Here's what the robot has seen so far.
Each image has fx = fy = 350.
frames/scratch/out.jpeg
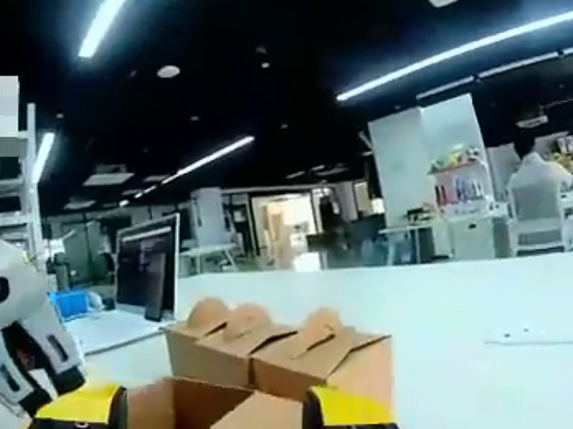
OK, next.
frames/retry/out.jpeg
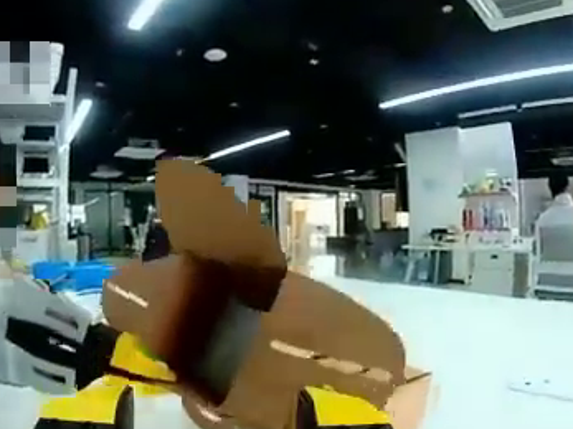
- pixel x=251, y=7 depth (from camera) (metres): 2.5
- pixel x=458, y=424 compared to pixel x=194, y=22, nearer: pixel x=458, y=424
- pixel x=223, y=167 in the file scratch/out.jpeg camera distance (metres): 5.3
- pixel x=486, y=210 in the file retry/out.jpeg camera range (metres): 3.4
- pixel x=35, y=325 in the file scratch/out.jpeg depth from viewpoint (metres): 0.2
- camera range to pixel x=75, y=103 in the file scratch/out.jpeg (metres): 3.1
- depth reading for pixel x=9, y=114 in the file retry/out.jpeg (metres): 1.8
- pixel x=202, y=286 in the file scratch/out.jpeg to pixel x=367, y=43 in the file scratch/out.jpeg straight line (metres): 2.9
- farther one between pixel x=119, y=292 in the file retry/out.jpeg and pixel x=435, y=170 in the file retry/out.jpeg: pixel x=435, y=170 in the file retry/out.jpeg
